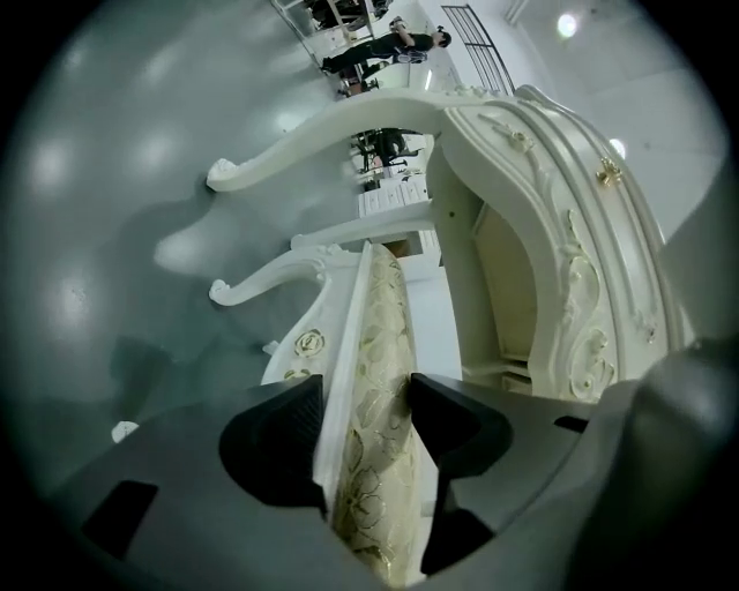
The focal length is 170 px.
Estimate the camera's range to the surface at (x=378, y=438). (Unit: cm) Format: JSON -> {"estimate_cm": 7.5}
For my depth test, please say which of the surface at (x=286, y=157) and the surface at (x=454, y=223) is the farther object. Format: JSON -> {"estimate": "surface at (x=454, y=223)"}
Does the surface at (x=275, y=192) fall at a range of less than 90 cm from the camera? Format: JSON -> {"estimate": true}
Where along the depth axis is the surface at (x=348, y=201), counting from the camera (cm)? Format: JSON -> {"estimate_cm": 149.4}
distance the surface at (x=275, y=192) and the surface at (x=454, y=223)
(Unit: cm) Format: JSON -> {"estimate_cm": 64.3}
